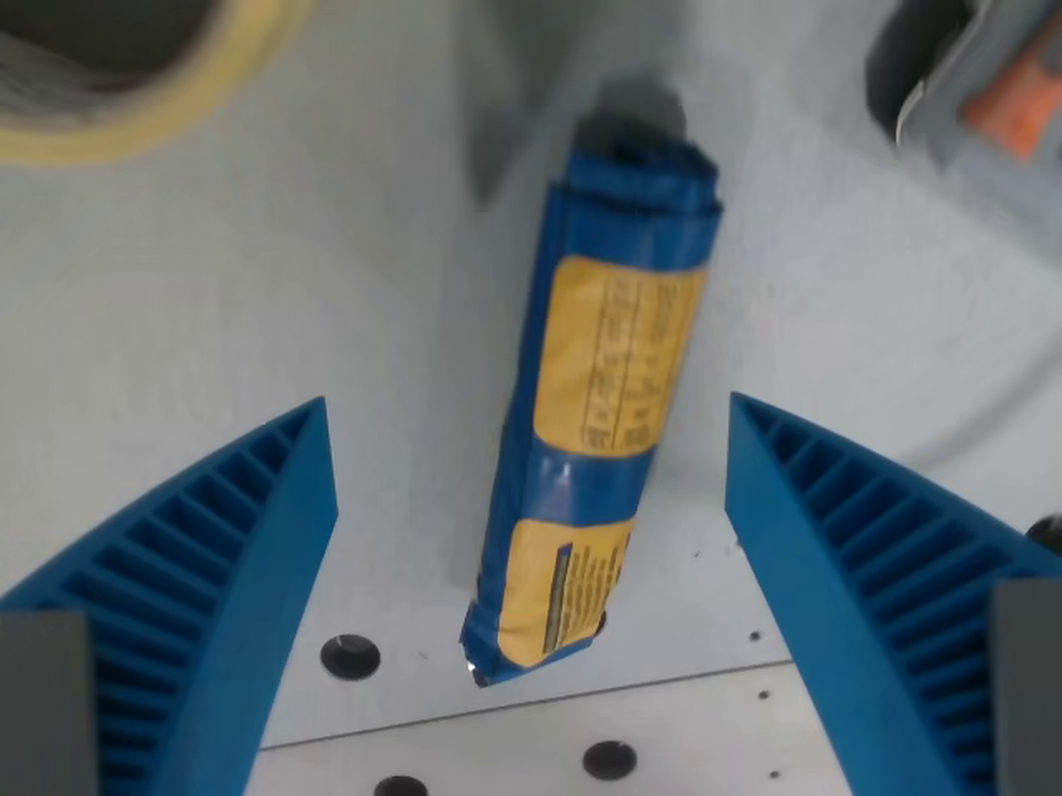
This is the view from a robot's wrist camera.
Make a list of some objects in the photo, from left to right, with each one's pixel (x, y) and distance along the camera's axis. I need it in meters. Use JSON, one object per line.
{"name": "yellow tape roll", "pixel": [238, 37], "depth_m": 0.178}
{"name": "blue wrapped snack bar", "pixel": [629, 229], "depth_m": 0.216}

